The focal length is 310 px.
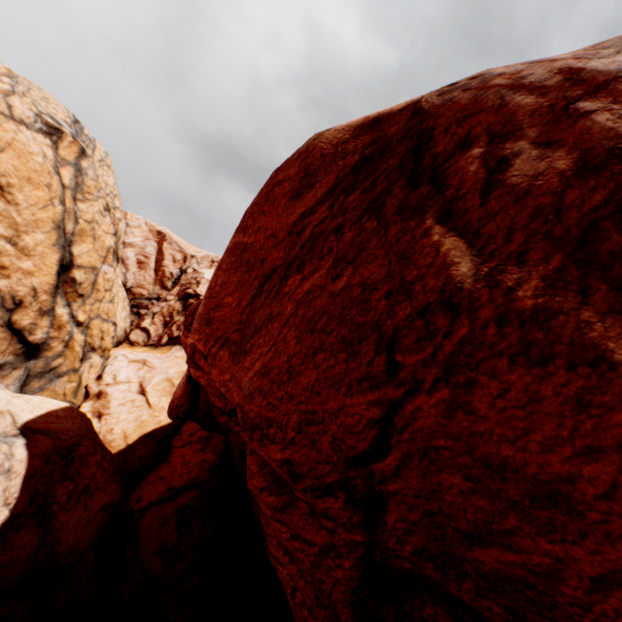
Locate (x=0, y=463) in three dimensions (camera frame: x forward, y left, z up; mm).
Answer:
(5484, 5476, -2682)

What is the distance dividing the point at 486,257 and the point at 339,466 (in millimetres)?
3207

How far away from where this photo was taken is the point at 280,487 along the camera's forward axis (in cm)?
554

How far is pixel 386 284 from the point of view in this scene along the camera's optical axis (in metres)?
4.02

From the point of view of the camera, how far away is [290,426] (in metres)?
4.49

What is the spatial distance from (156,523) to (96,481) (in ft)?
44.9

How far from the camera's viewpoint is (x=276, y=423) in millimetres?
4637

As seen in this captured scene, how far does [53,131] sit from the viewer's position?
58.9 ft

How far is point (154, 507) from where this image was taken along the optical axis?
18219 millimetres

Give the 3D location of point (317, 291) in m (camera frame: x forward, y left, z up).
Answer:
(4.76, -0.10, 0.30)

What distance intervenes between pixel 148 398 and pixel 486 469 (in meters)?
23.4

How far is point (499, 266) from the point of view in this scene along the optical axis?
3414 mm

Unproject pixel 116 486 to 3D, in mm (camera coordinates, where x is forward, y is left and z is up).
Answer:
(7684, 4814, -4334)

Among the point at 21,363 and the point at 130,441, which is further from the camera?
the point at 130,441

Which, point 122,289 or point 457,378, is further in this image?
point 122,289

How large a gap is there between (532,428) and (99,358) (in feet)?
84.9

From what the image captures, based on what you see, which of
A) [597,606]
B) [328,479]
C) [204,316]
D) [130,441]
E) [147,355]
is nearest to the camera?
[597,606]

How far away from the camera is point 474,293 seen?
10.9ft

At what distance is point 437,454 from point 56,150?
24542 millimetres

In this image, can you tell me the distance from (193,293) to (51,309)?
11.6 metres

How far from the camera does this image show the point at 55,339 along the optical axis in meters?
18.9

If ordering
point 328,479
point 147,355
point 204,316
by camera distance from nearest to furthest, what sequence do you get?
point 328,479 < point 204,316 < point 147,355

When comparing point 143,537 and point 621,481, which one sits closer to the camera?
point 621,481
